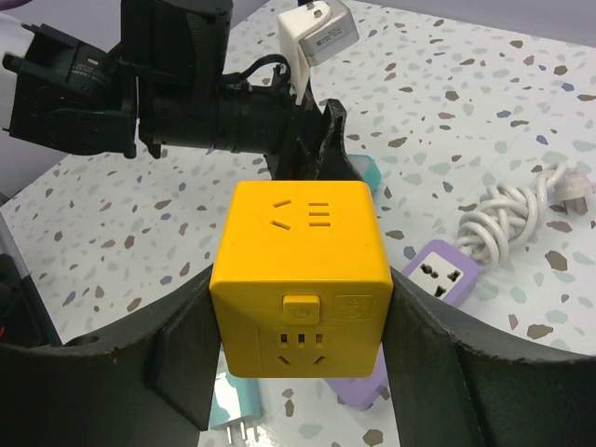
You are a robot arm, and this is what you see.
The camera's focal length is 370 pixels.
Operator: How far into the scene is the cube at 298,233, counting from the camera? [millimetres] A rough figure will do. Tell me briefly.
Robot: Looks like 129 millimetres.
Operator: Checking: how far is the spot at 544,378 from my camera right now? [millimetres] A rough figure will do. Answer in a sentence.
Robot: It's about 47 millimetres away.
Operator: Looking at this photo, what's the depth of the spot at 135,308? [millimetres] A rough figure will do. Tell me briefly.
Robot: Roughly 424 millimetres from the viewpoint.
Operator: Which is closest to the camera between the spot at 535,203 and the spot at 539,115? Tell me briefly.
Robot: The spot at 535,203, it seems.
